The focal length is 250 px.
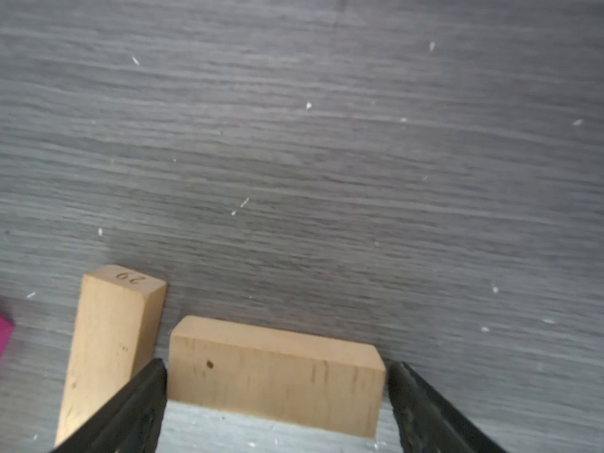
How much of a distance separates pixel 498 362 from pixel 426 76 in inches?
3.91

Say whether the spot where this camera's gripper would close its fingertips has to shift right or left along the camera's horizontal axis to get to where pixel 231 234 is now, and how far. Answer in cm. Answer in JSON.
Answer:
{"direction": "left", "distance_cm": 1.7}

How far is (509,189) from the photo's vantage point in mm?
94

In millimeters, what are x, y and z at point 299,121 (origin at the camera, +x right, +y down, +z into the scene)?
(-2, -35, 91)

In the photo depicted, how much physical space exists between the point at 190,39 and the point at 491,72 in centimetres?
10.3

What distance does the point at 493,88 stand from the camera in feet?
0.297

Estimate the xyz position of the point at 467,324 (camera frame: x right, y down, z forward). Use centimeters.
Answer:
(6.0, 3.3, 9.8)

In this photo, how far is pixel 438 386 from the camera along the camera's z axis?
101 mm

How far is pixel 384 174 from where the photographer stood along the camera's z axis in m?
0.093

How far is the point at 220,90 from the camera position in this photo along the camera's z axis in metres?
0.089

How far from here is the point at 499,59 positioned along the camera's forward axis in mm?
90

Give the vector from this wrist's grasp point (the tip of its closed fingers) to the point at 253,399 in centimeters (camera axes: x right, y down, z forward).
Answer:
(-0.6, 0.2, -1.2)

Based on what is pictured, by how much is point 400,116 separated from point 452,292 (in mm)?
62

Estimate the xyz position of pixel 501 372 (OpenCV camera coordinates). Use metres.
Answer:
(0.073, 0.051, 0.100)

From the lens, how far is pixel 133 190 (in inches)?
3.65

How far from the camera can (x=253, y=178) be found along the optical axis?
0.304ft

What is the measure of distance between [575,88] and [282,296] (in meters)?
0.117

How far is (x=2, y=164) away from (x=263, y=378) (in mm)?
129

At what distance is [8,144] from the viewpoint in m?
0.090

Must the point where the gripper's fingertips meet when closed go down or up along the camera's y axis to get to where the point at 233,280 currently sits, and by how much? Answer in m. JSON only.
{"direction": "up", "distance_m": 0.031}

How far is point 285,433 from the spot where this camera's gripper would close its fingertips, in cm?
3.0

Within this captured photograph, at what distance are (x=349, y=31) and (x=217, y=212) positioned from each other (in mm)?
75
